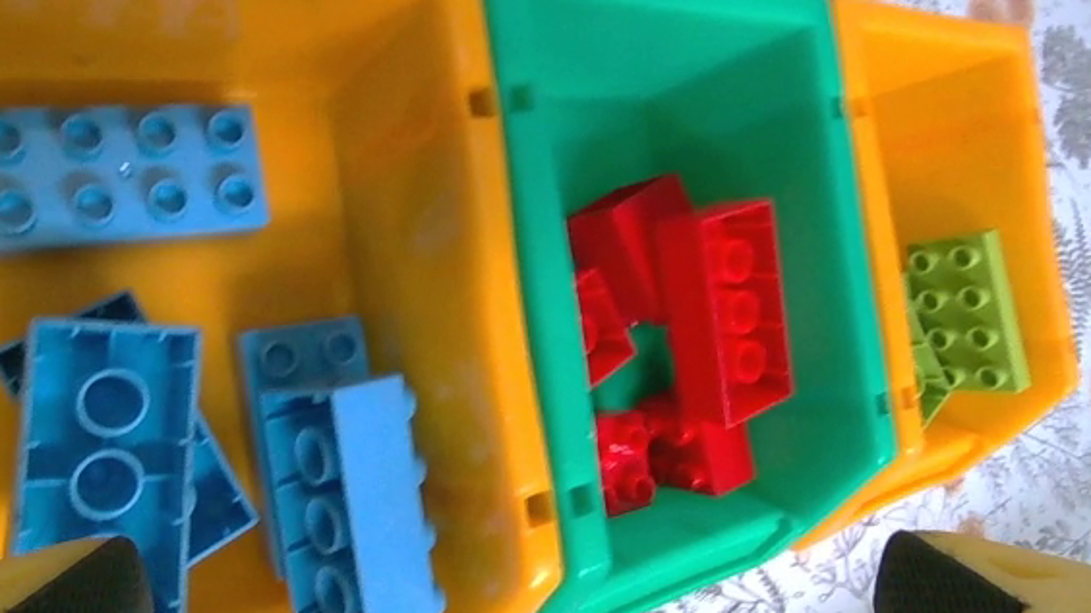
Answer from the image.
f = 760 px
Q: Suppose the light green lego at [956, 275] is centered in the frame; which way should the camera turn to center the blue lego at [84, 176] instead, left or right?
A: left
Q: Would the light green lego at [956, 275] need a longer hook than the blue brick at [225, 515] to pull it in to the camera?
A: yes
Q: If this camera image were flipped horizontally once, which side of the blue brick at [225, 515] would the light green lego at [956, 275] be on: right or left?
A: left
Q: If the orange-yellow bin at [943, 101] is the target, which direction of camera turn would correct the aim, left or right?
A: right
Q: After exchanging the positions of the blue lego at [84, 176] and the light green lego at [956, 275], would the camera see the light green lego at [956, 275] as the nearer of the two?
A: yes
